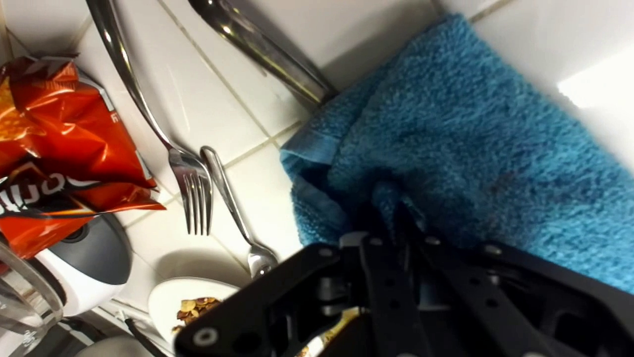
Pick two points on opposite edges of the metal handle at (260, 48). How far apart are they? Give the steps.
Physical size ≈ 1.3 cm
Opposite edges: (252, 59), (269, 38)
Size in the image = √((269 - 252)² + (59 - 38)²) = 27 px
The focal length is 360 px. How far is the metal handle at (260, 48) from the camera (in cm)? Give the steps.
Distance from the camera = focal length × physical size / size in the image = 360 × 1.3 / 27 = 17.3 cm
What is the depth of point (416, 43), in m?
0.147
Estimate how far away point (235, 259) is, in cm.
30.4
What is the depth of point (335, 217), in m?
0.162
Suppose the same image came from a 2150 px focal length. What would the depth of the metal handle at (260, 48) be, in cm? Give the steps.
Distance from the camera = focal length × physical size / size in the image = 2150 × 1.3 / 27 = 103.5 cm
